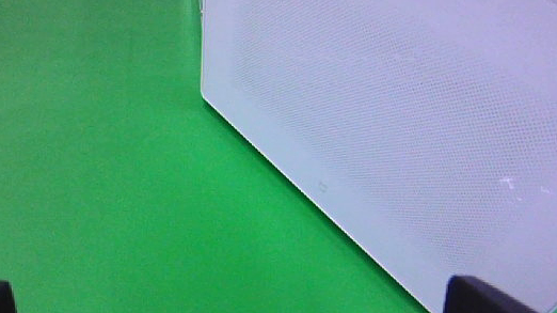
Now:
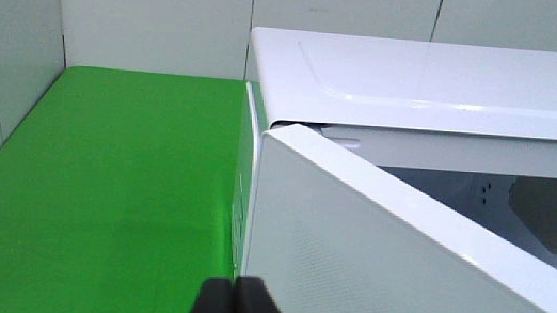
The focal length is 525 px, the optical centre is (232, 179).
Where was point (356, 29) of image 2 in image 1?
out of view
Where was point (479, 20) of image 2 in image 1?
out of view
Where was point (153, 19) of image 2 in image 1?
out of view
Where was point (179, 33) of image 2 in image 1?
out of view
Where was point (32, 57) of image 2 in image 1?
out of view
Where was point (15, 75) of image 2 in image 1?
out of view
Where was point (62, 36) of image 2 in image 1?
out of view
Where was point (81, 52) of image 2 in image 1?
out of view
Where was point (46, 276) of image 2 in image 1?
[28, 29]
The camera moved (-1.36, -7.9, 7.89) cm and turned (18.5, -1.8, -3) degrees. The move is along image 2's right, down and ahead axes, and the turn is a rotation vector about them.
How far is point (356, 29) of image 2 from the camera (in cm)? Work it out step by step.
Same point in image 1: out of view, so can't triangulate
Estimated depth ≈ 95.6 cm
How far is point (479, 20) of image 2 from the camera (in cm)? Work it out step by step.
Same point in image 1: out of view, so can't triangulate
Estimated depth ≈ 94.4 cm
